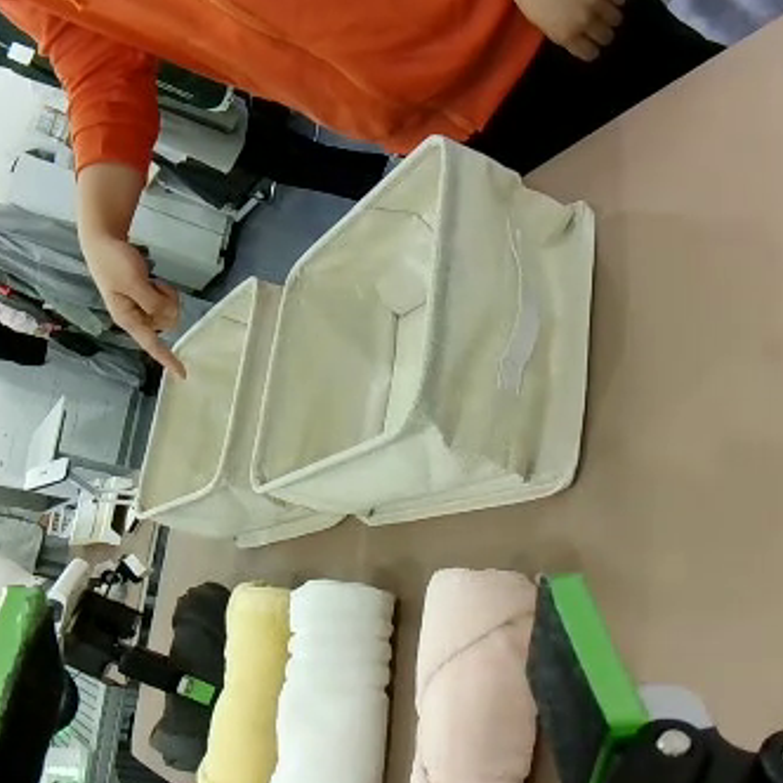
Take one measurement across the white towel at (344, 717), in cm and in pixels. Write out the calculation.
Real size ≈ 8.3 cm
Opposite edges: (280, 711), (388, 722)
Size in the image = √((388 - 280)² + (722 - 711)²) = 109 px
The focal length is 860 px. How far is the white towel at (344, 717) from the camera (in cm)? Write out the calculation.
Depth = focal length · real size / size in the image = 860 · 8.3 / 109 = 65.5 cm
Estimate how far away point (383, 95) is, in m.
0.834
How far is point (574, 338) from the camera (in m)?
0.565
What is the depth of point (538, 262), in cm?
58.7
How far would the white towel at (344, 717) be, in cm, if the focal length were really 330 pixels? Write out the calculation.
Depth = focal length · real size / size in the image = 330 · 8.3 / 109 = 25.1 cm
